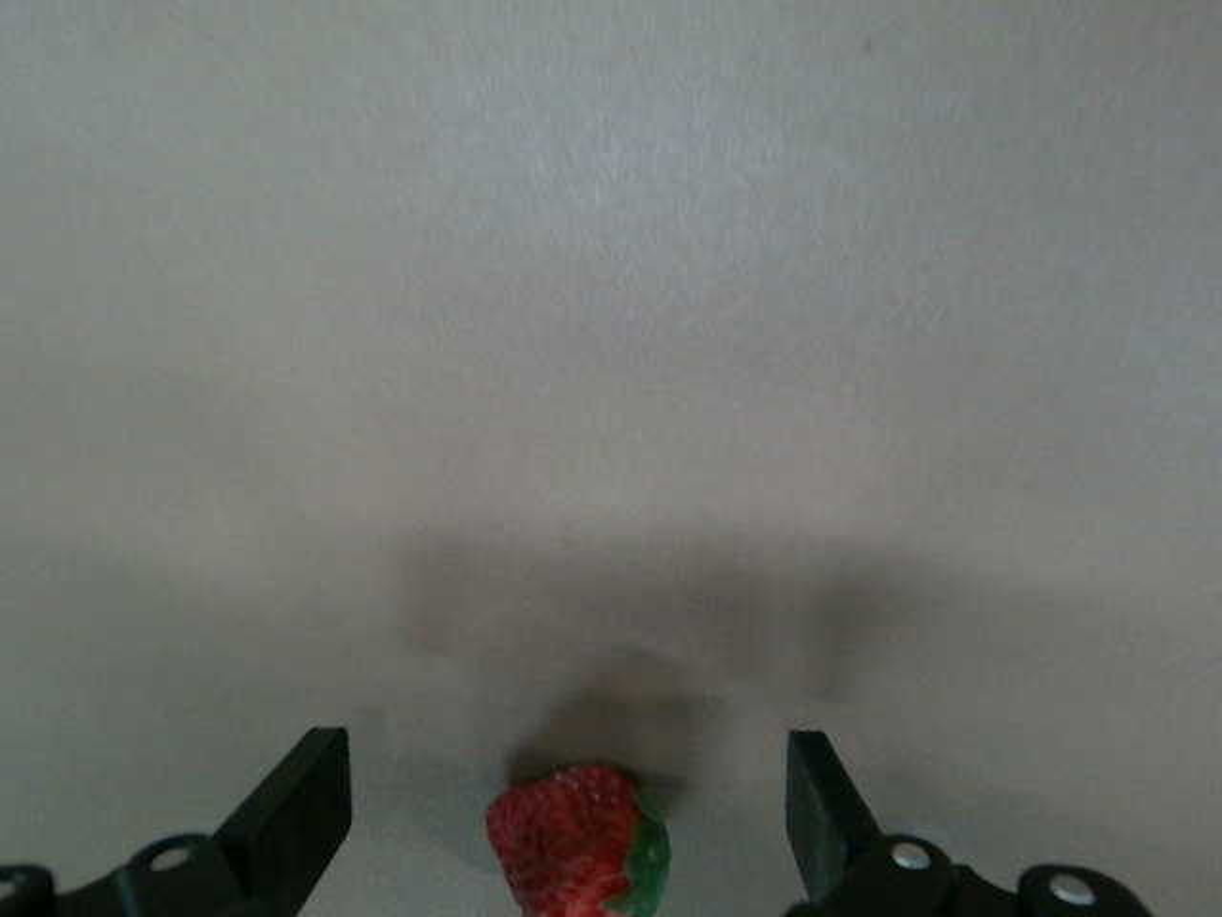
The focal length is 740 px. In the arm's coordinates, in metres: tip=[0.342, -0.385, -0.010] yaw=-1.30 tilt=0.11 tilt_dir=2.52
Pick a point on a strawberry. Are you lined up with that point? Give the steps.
Strawberry: at (583, 851)
Spot straight below the gripper: (570, 746)
Gap right in the picture ≈ 0.006 m
Gap up in the picture ≈ -0.004 m
Picture right, in the arm's axes = (cos(yaw), sin(yaw)) = (cos(-1.30), sin(-1.30)) = (0.267, -0.964)
Picture up, in the arm's axes = (-sin(yaw), cos(yaw)) = (0.964, 0.267)
Move = gap right × picture right + gap up × picture up = 0.006 × (0.267, -0.964) + (-0.004) × (0.964, 0.267) = (-0.002, -0.007) m
Target = tip + move = (0.342, -0.385) + (-0.002, -0.007) = (0.340, -0.392) m
Length of the move = √((-0.002)² + (-0.007)²) = 0.007 m
Lined up (within 0.02 m)? 0.007 < 0.02, so yes
